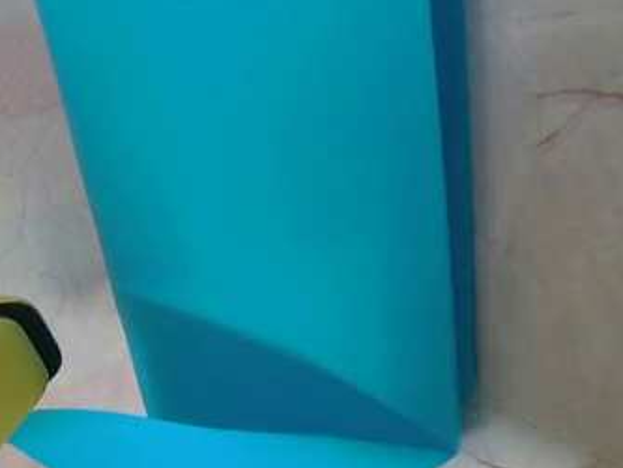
Q1. Checking: how far is the surface at (573,216) from my camera right now, in mm?
A1. 77 mm.

Q2. Which lies at a shorter distance from the camera: the surface at (391,85) or the surface at (120,238)?
A2. The surface at (391,85).

Q3. Of the surface at (204,438) and the surface at (315,109), is the latter farther from the camera? Return a boolean.
A3. False

Q4. Please compute the straight-line distance between the surface at (446,34) and the surface at (315,109). (in mm)
A4. 23 mm.

Q5. Given 190 mm, is the surface at (444,427) nearer the camera than that? Return a boolean.
A5. True

Q6. What depth does the camera see the surface at (446,34) at, in mm?
A6. 83 mm.

